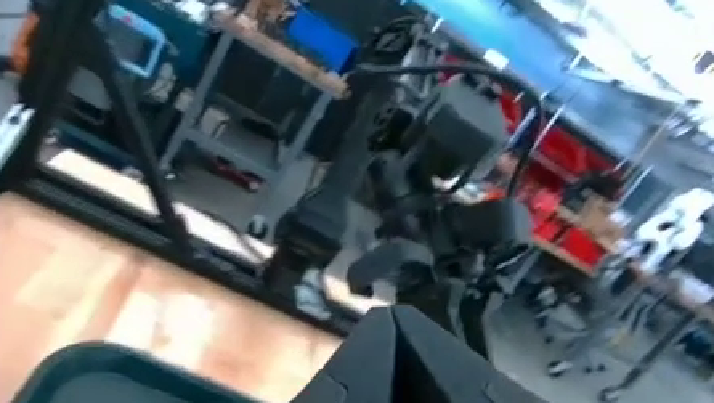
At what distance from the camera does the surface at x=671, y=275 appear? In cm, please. 336.7cm, roughly.
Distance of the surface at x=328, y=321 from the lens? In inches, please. Estimated at 28.3in.
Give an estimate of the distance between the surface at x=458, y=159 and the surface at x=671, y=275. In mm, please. Looks like 3575mm.
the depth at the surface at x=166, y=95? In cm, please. Roughly 260.4cm from the viewpoint.
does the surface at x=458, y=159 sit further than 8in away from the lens Yep
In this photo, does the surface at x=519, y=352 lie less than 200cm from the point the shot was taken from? Nope
